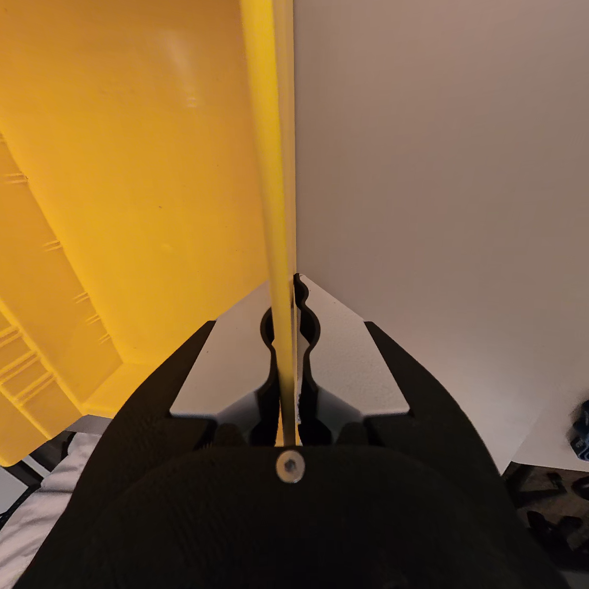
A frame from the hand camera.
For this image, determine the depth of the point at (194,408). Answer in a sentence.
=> By my estimate, the point at (194,408) is 6.5 centimeters from the camera.
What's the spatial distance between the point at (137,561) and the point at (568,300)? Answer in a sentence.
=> Measured point to point, the point at (137,561) and the point at (568,300) are 23.1 centimeters apart.
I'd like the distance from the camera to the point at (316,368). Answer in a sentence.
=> From where the picture was taken, the point at (316,368) is about 7.6 centimeters away.
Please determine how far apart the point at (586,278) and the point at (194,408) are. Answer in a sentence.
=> In the real scene, the point at (586,278) and the point at (194,408) are separated by 21.8 centimeters, point to point.
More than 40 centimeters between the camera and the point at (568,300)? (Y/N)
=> N
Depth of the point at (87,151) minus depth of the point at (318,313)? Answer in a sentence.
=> From the camera, the point at (87,151) is more distant than the point at (318,313) by 5.4 centimeters.
